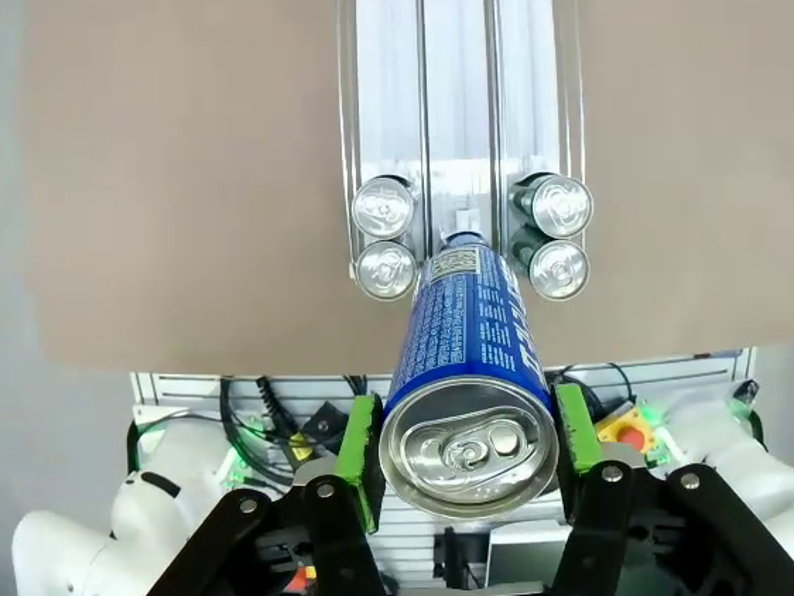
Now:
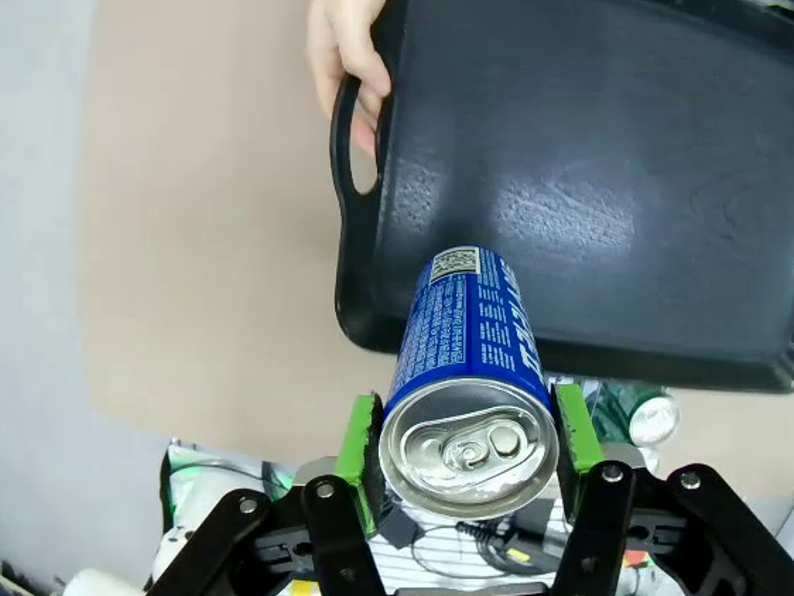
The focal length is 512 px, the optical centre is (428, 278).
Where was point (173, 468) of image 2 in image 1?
[140, 431]
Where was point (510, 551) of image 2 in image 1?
hidden
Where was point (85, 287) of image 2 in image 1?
[29, 236]
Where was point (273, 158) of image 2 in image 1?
[172, 69]
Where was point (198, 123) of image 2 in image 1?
[109, 58]
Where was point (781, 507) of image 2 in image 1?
out of view
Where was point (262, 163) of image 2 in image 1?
[163, 75]
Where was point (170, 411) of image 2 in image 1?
[111, 343]
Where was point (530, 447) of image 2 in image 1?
moved
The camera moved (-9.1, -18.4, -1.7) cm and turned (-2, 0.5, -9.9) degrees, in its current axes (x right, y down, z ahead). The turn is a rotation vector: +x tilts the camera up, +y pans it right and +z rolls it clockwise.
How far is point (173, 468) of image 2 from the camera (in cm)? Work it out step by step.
Match in image 1: (140, 431)
Lens distortion: too large to triangulate
Estimated depth ≈ 77.1 cm
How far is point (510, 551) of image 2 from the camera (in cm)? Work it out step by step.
Match in image 1: hidden, so can't triangulate
Estimated depth ≈ 75.3 cm
